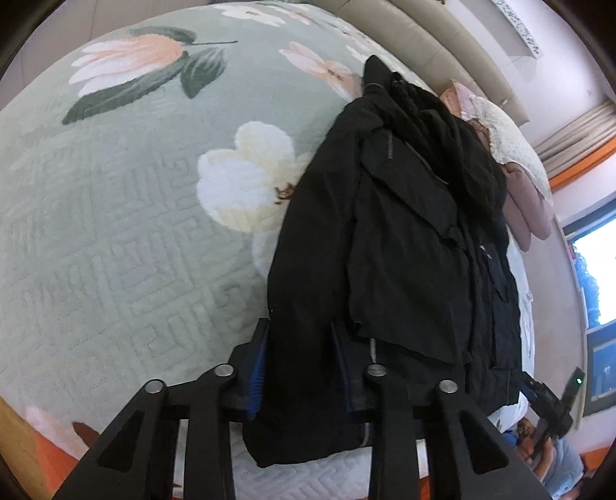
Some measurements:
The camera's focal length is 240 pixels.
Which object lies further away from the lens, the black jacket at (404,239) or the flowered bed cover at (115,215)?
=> The black jacket is the farther one.
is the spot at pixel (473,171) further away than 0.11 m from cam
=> Yep.
